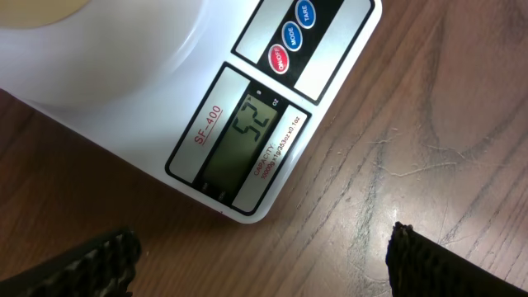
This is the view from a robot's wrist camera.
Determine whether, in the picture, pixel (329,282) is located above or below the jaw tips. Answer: In the picture, pixel (329,282) is below the jaw tips.
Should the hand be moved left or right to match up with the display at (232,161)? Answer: Looks like left.
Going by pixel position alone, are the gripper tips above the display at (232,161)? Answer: No.
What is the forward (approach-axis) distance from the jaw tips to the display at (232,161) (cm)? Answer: 5.9 cm forward.
